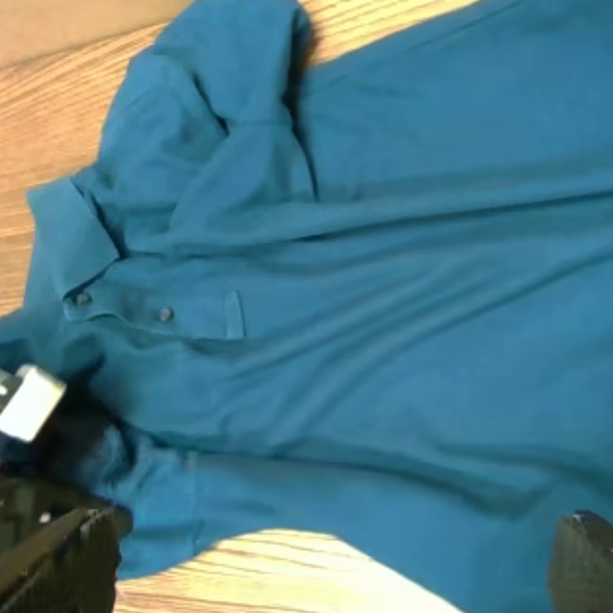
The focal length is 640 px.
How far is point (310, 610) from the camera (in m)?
0.406
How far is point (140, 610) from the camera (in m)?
0.454
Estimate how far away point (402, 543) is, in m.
0.389
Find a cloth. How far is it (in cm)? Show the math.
Location: (504, 275)
Edges: (463, 608), (475, 5)
Size in the image = sqrt((475 - 463)^2 + (608 - 5)^2) = 603 px
True size ≈ 38.1 cm
Distance from the camera = focal length * true size / size in the image = 640 * 38.1 / 603 = 40.4 cm
